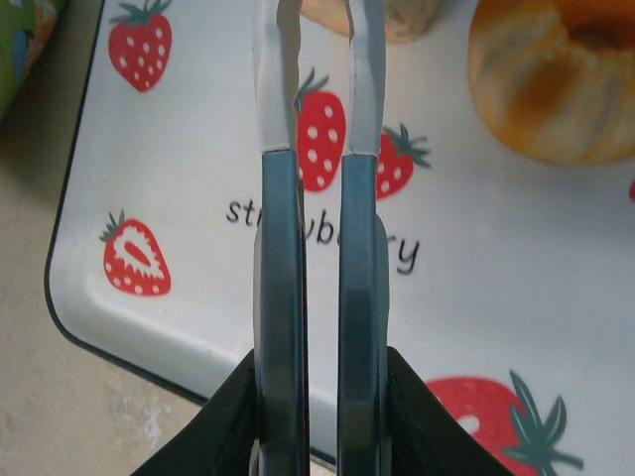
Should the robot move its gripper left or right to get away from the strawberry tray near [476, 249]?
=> left
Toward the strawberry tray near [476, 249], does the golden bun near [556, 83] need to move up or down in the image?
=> down
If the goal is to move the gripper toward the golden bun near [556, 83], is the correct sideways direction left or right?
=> right
